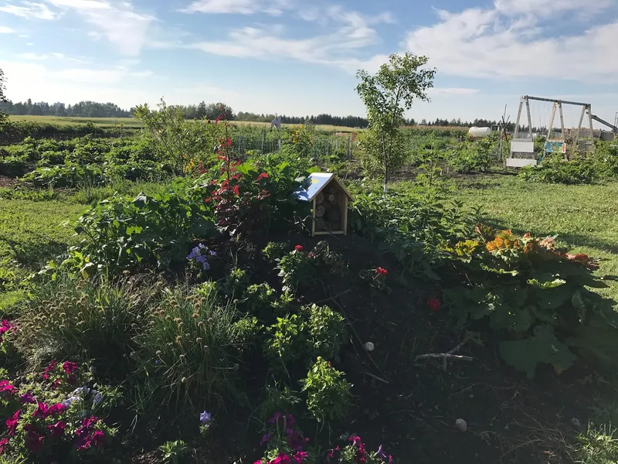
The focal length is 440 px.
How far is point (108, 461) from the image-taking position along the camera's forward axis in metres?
2.30

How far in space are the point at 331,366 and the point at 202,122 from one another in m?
7.38

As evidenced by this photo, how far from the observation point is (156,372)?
269cm

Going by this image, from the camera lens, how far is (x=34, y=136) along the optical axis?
2636 cm

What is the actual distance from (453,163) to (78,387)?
16449 mm

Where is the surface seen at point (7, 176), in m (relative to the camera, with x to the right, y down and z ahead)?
(-8.31, -1.52, 12.22)

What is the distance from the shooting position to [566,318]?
3.38 meters

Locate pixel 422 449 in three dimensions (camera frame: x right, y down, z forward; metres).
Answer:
(0.63, 1.21, 2.46)

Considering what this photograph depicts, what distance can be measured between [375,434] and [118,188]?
26.5ft

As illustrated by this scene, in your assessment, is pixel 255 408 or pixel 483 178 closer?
pixel 255 408

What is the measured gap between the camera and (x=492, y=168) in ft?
61.4

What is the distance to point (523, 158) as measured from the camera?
62.0 ft

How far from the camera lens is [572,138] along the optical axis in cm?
2683

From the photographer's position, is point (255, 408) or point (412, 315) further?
point (412, 315)

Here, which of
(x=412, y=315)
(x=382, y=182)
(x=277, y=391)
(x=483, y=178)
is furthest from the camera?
(x=483, y=178)

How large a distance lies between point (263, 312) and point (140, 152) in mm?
13728

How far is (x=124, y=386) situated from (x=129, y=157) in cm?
1388

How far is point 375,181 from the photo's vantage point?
10.2 metres

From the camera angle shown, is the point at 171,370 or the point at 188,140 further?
the point at 188,140

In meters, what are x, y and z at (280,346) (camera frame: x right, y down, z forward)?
(-0.17, 0.70, 2.72)

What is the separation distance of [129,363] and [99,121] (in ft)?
199

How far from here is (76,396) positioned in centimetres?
252

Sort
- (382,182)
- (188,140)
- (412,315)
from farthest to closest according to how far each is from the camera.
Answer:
(382,182) → (188,140) → (412,315)
